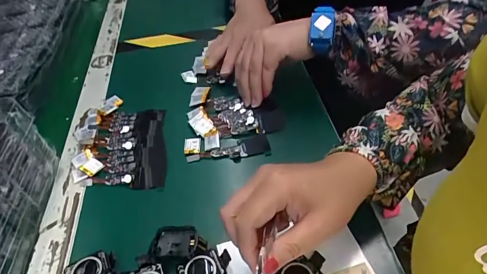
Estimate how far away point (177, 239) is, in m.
0.33
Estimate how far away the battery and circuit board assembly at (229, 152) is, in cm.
43.7
